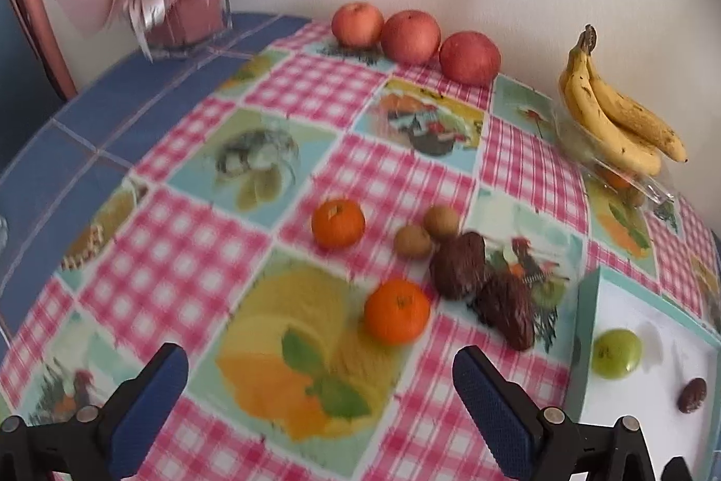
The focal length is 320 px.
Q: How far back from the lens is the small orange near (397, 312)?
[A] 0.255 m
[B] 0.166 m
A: [B]
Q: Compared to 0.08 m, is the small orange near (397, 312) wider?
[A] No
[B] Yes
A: [A]
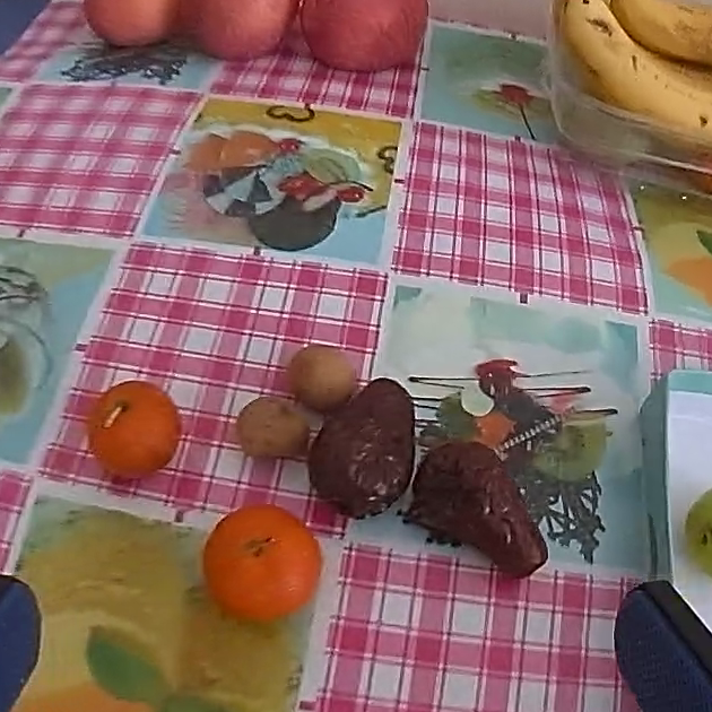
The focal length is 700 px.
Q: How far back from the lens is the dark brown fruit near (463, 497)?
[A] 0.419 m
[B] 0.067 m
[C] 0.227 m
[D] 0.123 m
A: [C]
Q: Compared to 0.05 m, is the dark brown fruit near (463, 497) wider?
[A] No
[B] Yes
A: [A]
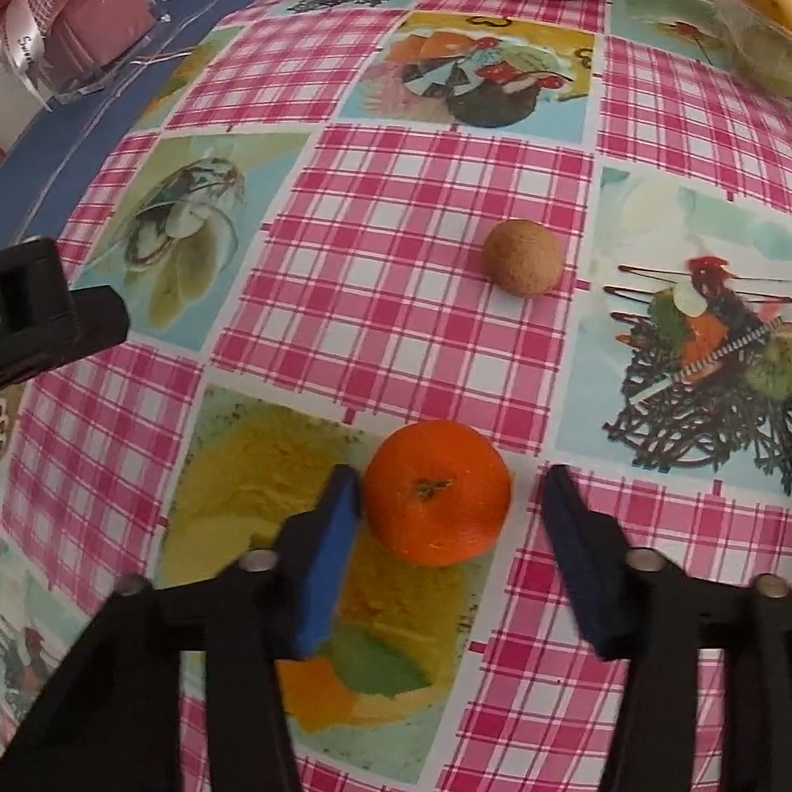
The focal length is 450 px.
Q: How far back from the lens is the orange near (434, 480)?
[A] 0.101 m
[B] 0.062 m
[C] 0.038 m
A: [A]
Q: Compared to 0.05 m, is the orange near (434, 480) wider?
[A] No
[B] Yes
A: [A]
